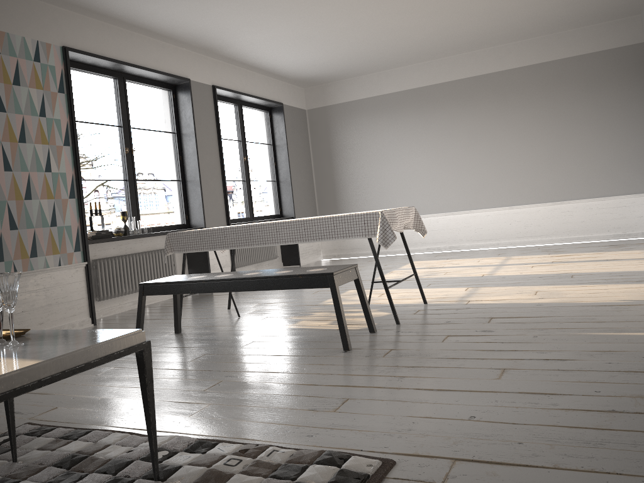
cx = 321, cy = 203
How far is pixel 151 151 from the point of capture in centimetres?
5051

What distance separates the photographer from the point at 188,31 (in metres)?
6.26

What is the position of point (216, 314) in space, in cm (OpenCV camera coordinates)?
(-96, 101, 506)

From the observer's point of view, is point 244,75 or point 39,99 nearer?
point 39,99

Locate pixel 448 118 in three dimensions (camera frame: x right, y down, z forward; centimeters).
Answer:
(197, -132, 866)

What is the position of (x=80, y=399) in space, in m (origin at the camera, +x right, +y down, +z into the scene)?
(-1.24, 1.01, 2.86)

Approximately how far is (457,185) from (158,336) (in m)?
5.63

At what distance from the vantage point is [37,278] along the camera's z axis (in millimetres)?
4727

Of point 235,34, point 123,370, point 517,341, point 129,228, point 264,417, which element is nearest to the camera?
point 264,417

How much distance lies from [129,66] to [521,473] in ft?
18.1

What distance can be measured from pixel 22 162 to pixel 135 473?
12.0 feet

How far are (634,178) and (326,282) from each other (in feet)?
19.9

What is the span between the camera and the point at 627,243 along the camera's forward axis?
7.13m

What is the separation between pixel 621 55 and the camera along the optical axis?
300 inches

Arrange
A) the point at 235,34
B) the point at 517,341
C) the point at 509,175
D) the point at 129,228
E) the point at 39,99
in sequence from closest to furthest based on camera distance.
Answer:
the point at 517,341, the point at 39,99, the point at 129,228, the point at 235,34, the point at 509,175

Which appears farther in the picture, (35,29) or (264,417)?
(35,29)

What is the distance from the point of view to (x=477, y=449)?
5.89 ft

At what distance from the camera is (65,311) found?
4940 millimetres

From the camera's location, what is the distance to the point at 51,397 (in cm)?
296

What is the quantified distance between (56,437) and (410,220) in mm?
2865

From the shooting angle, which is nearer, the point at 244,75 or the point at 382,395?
the point at 382,395

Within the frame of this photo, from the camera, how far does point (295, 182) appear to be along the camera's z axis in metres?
9.09

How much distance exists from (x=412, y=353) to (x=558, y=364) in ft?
2.50
